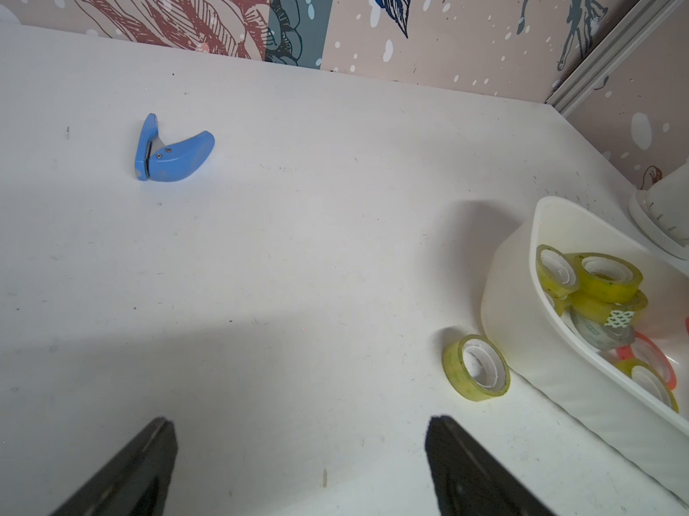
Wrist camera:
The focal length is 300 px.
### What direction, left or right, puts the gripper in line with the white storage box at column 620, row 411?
right

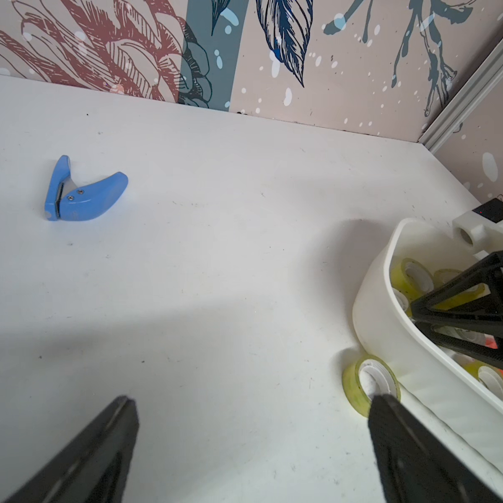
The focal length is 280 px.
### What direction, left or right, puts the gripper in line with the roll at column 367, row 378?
right

